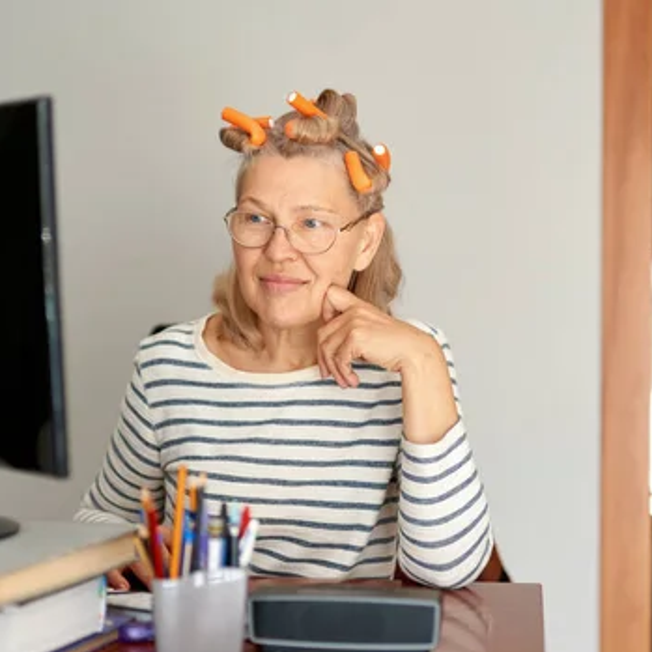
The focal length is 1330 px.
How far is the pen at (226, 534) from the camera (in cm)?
110.7
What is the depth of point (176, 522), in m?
1.095
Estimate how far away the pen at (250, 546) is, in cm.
112.5
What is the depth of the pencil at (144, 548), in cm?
113.1
